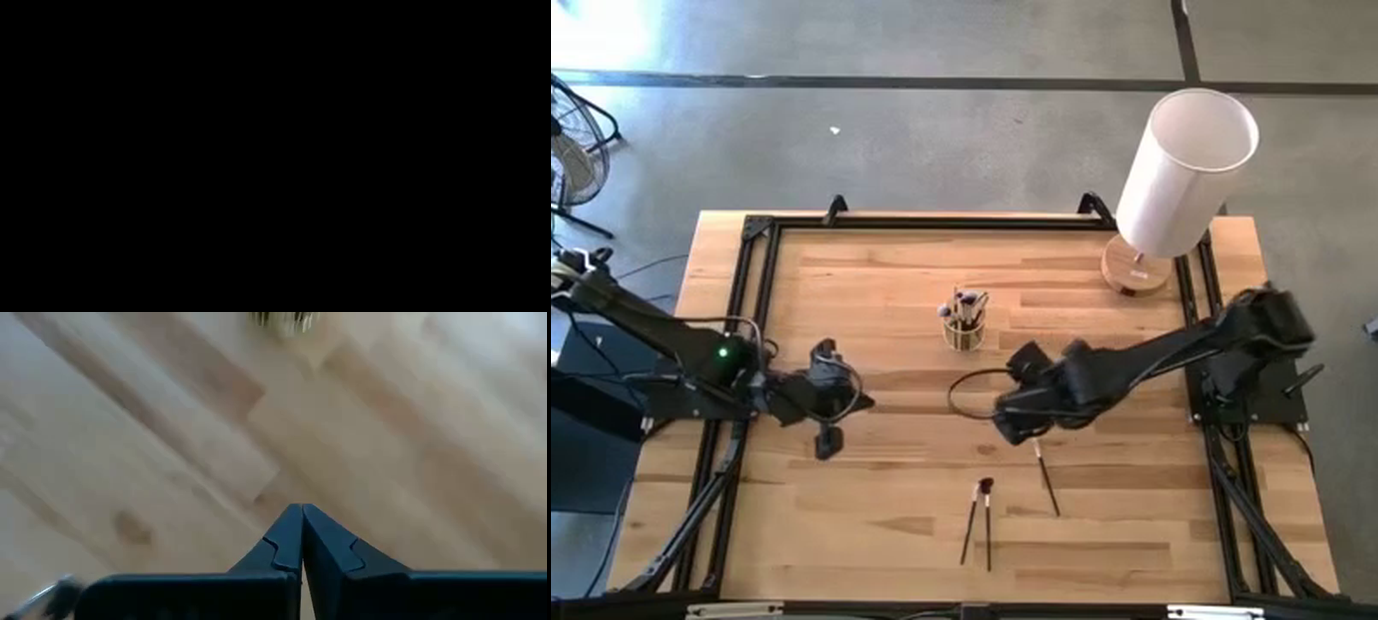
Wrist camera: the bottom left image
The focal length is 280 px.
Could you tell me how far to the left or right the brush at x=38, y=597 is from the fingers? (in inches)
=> left: 7.1 in
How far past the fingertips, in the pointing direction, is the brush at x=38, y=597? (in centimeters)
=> 5.3 cm
